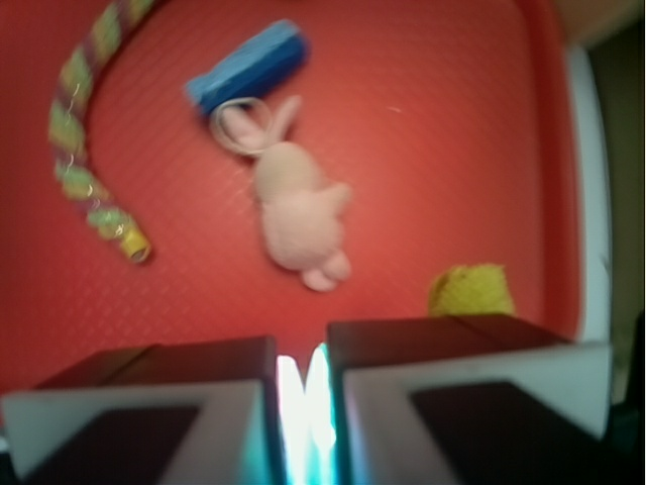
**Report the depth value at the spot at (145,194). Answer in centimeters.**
About 18.4 centimeters.

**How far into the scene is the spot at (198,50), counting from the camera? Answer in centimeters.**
About 18.4 centimeters.

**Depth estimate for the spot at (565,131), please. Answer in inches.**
About 7.3 inches.

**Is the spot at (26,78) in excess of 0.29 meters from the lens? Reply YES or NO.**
NO.

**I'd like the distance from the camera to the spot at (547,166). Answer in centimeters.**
About 19.5 centimeters.

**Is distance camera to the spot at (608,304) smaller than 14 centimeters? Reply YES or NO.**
NO.

